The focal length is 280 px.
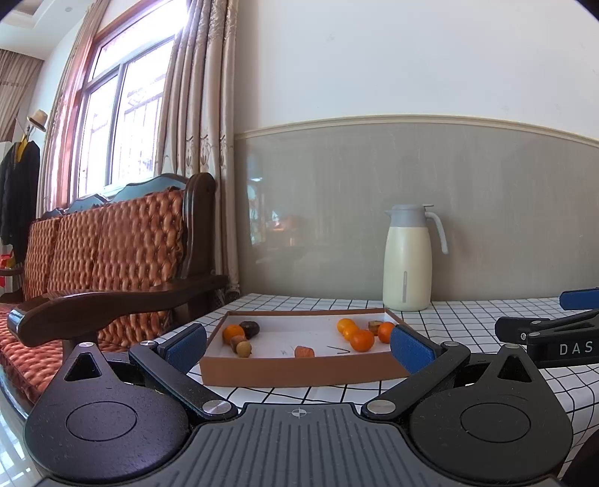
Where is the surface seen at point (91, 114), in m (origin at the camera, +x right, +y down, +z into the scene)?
(-1.552, -1.074, 1.452)

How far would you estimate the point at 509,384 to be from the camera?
5.8 cm

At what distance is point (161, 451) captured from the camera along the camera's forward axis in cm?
4.2

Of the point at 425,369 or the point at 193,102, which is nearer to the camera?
the point at 425,369

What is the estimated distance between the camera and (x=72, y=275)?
0.94 meters

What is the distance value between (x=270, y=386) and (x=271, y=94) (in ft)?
3.10

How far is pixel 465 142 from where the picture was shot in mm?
704

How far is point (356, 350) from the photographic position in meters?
0.46

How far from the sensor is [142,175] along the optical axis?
1231 mm

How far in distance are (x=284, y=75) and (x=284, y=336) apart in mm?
892

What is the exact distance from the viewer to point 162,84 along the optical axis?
3.804 ft

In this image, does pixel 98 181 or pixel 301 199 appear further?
pixel 98 181

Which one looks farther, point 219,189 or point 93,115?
point 93,115

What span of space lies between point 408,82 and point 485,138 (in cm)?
31.2

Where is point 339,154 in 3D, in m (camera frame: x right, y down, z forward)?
(0.126, -0.327, 0.830)

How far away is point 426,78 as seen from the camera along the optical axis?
726 millimetres

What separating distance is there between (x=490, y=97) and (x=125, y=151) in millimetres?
1736

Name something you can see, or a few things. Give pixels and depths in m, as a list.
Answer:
- shallow cardboard box [305, 369]: 0.350 m
- dark round fruit [249, 327]: 0.513 m
